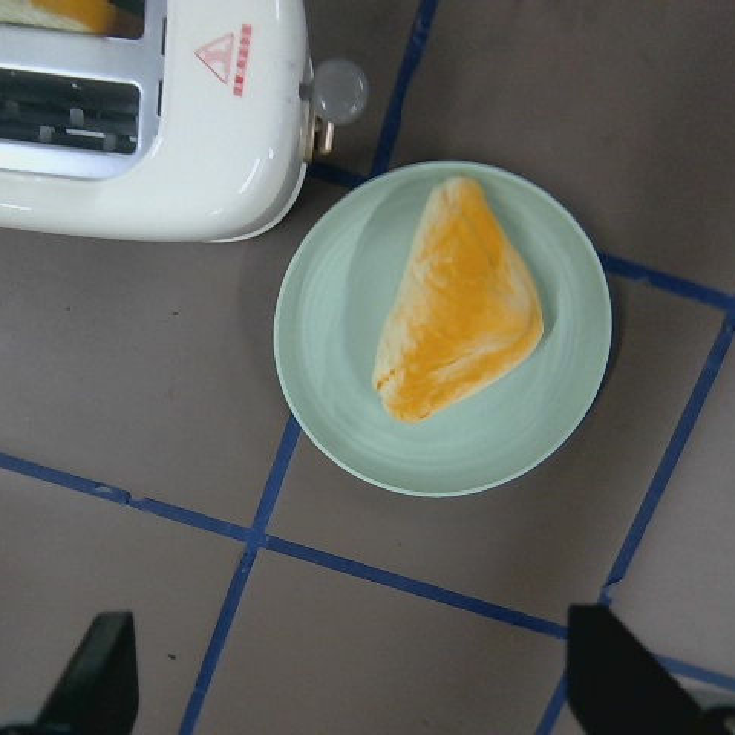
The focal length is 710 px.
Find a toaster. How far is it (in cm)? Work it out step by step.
Pixel: (173, 129)
Endpoints: (68, 31), (68, 233)
Size in pixels = 233 - 31 = 202 px
True size ~ 7.7 cm
Distance = focal length * true size / size in pixels = 710 * 7.7 / 202 = 27.1 cm
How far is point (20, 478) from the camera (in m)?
0.469
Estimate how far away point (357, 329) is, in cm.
43.9
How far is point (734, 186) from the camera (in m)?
0.420
